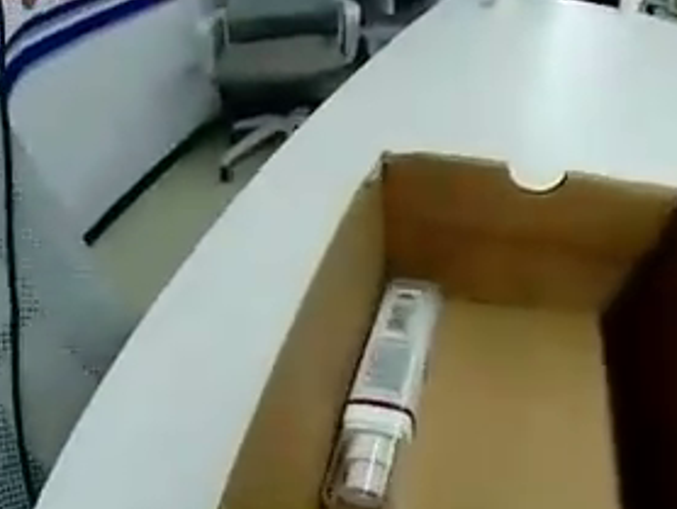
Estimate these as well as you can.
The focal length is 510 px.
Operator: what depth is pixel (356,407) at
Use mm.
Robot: 203 millimeters
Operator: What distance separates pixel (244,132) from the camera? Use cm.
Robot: 216.9 centimeters
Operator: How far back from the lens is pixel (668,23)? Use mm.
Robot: 1133 millimeters
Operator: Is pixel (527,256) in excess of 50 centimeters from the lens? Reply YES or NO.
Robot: NO
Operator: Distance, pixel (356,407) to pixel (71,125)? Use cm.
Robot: 174.2 centimeters
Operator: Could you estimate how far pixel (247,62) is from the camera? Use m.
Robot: 1.850 meters
